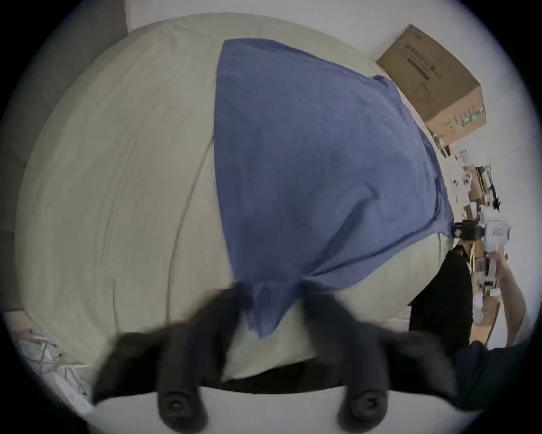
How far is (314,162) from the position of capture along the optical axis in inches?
5.95

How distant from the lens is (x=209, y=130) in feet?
0.436

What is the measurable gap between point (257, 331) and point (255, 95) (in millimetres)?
244

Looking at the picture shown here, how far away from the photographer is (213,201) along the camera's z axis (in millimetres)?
122

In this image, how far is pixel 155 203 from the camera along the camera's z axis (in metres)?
0.107

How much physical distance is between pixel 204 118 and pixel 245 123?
0.141 ft

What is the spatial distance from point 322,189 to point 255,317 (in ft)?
0.421

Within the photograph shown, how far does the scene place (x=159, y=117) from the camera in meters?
0.121

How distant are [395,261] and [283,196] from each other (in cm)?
16.8

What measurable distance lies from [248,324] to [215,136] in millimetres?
169

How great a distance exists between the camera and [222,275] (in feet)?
0.368

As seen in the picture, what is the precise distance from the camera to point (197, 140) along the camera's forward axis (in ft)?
0.419

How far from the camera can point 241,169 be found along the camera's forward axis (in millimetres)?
133

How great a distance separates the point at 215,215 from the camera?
0.121 meters

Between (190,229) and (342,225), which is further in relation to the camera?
(342,225)

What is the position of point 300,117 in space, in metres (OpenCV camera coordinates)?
(0.034, -0.115, 0.160)

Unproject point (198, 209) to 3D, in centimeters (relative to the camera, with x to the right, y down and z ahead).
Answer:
(-5.7, -0.7, 11.7)

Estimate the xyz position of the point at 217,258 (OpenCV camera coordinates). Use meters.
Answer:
(-0.040, 0.030, 0.114)

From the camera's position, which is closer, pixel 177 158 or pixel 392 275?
pixel 177 158

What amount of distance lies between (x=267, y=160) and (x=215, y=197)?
56mm

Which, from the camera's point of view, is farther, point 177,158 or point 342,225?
point 342,225
